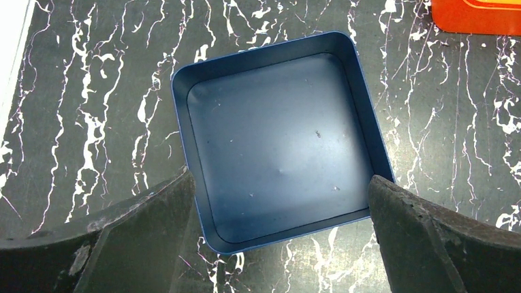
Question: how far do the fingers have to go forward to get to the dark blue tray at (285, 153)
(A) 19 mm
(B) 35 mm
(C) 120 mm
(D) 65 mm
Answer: (C) 120 mm

